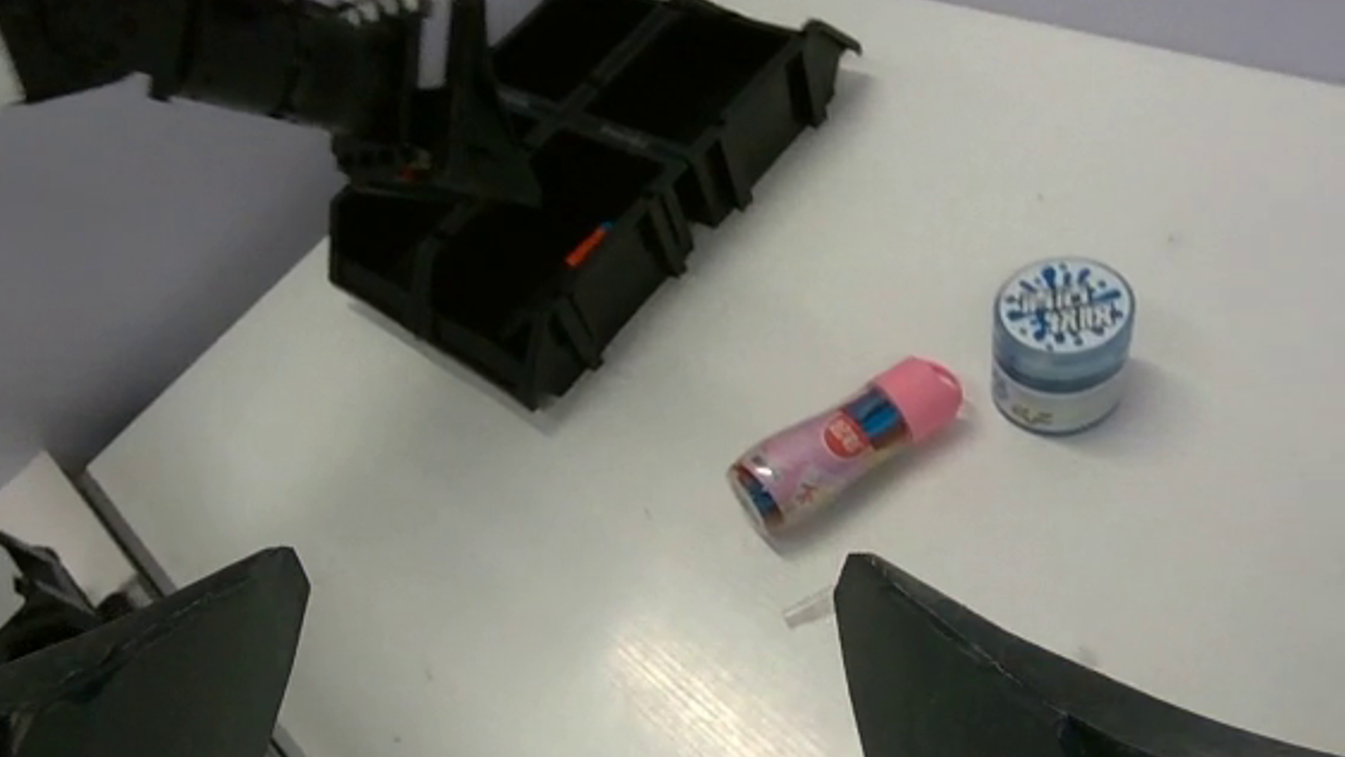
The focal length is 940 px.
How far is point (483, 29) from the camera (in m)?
0.497
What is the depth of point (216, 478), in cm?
70.0
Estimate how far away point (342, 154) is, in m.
0.523
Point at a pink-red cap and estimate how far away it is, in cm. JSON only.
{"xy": [928, 395], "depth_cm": 49.5}
